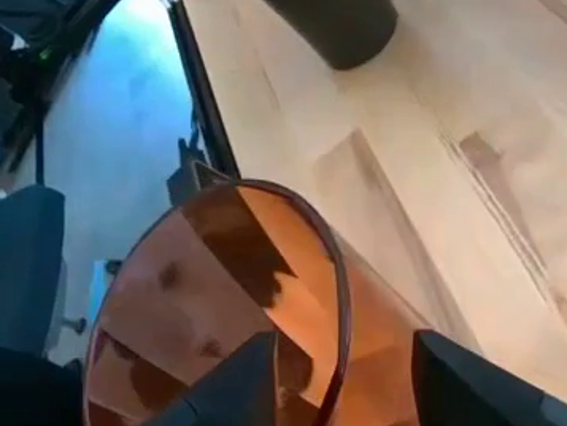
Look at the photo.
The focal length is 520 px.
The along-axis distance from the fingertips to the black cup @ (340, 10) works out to 26 centimeters.
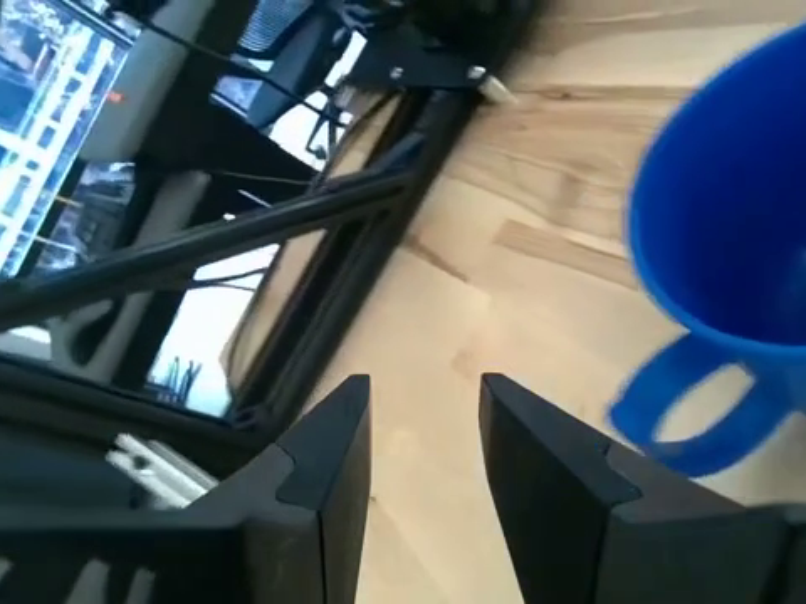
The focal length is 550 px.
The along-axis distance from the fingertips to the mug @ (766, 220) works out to 7 centimeters.
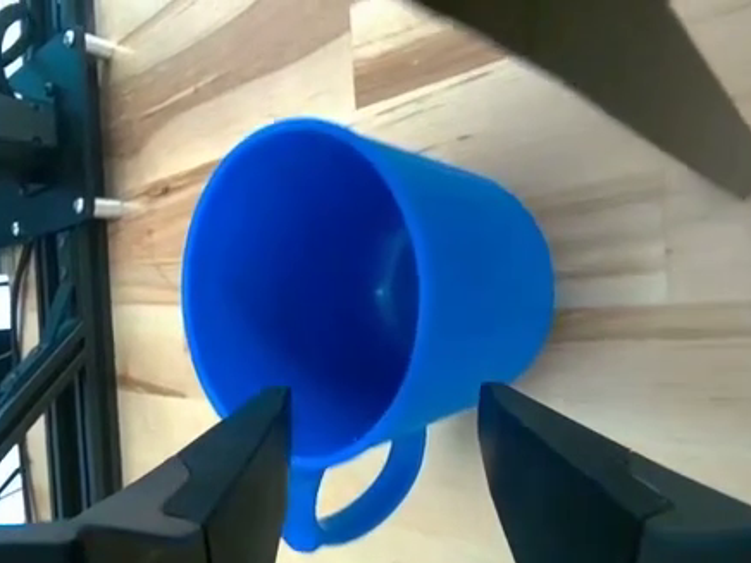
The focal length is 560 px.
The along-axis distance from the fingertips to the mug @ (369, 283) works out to 11 centimeters.
